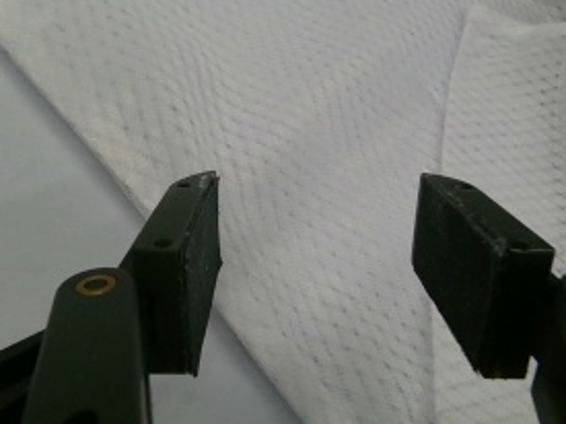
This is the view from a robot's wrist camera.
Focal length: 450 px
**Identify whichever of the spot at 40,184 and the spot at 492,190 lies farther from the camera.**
spot at 492,190

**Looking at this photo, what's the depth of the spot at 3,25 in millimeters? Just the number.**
156

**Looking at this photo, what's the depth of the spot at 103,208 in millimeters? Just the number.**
143

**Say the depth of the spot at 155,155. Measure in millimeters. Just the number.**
155

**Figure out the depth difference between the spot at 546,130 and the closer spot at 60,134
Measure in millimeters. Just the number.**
71

